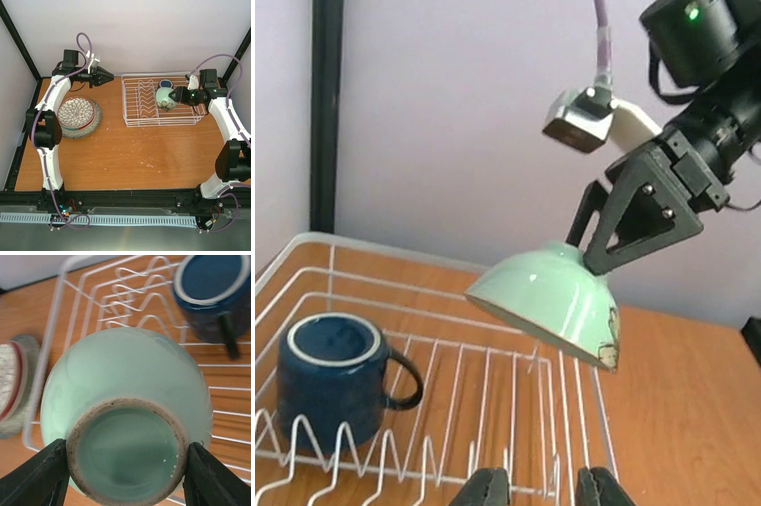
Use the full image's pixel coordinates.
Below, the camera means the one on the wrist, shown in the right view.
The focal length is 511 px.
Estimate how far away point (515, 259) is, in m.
0.339
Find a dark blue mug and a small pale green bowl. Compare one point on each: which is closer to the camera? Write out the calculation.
Dark blue mug: at (332, 380), depth ≈ 37.9 cm
Small pale green bowl: at (544, 293), depth ≈ 31.8 cm
Compare the depths: 31.8 < 37.9
Closer to the camera: small pale green bowl
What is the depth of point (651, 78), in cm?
39.4
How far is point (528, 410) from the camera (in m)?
0.551
